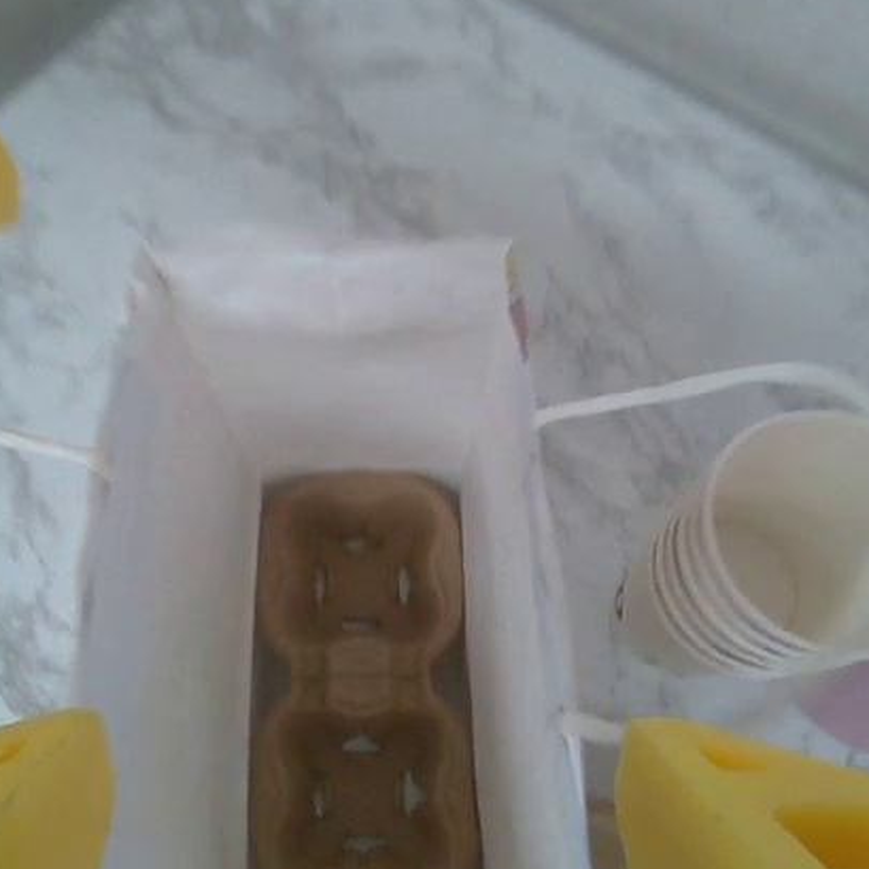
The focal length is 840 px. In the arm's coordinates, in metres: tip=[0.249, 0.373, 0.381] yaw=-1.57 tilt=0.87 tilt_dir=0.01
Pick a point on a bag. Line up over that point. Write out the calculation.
Bag: pixel (281, 358)
Going straight down, the gripper lands at: (371, 788)
Gap right in the picture ≈ -0.033 m
Gap up in the picture ≈ 0.146 m
Picture right, in the arm's axes = (cos(yaw), sin(yaw)) = (cos(-1.57), sin(-1.57)) = (0.001, -1.000)
Picture up, in the arm's axes = (-sin(yaw), cos(yaw)) = (1.000, 0.001)
Move = gap right × picture right + gap up × picture up = -0.033 × (0.001, -1.000) + 0.146 × (1.000, 0.001) = (0.146, 0.033) m
New position = tip + move = (0.249, 0.373) + (0.146, 0.033) = (0.395, 0.406) m
Distance to move = √(0.146² + 0.033²) = 0.150 m
Lined up before moving (within 0.02 m)? 0.150 ≥ 0.02, so no
